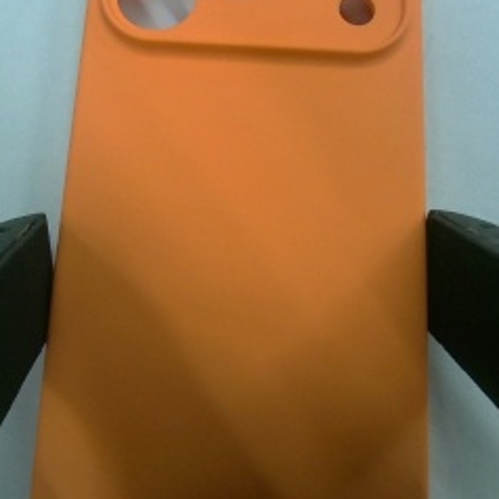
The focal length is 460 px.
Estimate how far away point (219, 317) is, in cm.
8.1
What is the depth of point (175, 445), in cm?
7.8
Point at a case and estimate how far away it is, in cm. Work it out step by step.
Position in the image: (242, 206)
Edges: (59, 247), (424, 247)
Apparent size = 424 - 59 = 365 px
Real size: about 6.7 cm
Distance from the camera = focal length * real size / apparent size = 460 * 6.7 / 365 = 8.4 cm
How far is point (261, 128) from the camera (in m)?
0.087
